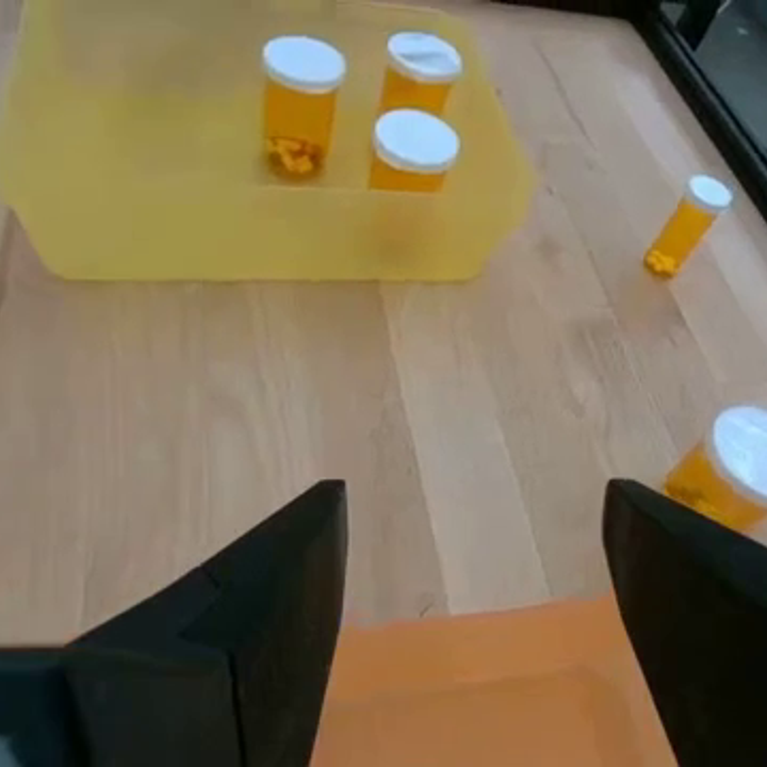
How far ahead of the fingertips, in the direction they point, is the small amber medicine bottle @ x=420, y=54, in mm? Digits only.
350
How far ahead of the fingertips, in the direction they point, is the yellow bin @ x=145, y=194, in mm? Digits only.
215
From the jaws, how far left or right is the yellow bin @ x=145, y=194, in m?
left 0.126
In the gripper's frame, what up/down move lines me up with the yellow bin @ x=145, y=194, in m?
up 0.029
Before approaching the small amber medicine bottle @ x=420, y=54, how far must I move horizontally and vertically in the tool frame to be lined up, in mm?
left 4 and up 97
